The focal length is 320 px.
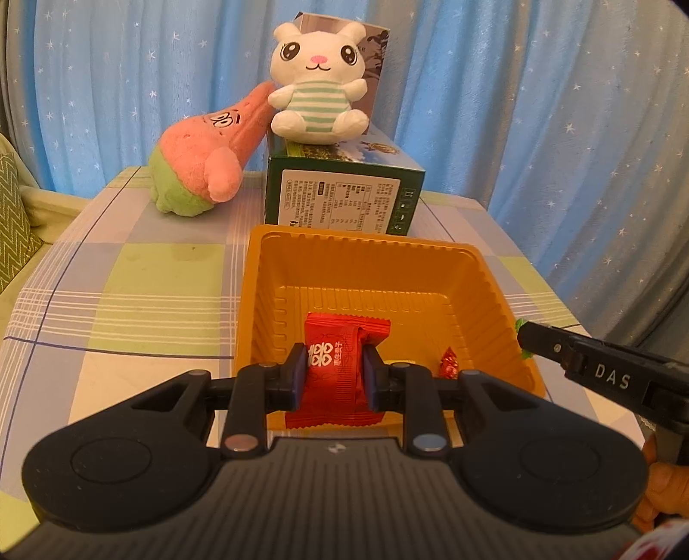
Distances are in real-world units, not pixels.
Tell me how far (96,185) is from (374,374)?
46.05 inches

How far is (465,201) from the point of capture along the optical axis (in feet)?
2.237

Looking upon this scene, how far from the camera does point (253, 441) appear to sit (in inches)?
2.37

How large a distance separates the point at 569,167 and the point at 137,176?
98.1 cm

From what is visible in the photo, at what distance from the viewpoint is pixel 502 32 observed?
1.506 feet

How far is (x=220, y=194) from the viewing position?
15.06 inches

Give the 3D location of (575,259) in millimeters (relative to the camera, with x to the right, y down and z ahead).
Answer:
(773, -44, 833)

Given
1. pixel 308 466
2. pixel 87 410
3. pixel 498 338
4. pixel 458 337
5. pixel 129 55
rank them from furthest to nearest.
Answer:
1. pixel 129 55
2. pixel 458 337
3. pixel 498 338
4. pixel 87 410
5. pixel 308 466

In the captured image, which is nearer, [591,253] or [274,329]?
[274,329]

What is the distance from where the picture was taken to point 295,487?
0.047m

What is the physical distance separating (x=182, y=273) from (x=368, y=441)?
35.3 centimetres

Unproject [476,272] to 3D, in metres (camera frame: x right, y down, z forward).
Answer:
(0.167, 0.000, 0.358)

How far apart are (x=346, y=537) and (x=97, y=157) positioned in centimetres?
115.6

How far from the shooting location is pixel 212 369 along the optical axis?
275mm

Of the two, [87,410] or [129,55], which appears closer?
[87,410]

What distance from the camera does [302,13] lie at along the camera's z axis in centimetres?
35.0

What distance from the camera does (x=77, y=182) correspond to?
32.61 inches

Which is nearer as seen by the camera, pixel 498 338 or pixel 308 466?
pixel 308 466

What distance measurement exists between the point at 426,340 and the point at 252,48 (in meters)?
0.686

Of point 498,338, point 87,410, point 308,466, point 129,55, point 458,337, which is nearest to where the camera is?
point 308,466

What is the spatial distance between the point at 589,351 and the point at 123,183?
67.5 cm

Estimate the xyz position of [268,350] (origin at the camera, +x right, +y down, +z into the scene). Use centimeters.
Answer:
(-6.2, 7.0, 28.2)

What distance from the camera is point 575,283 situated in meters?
0.887
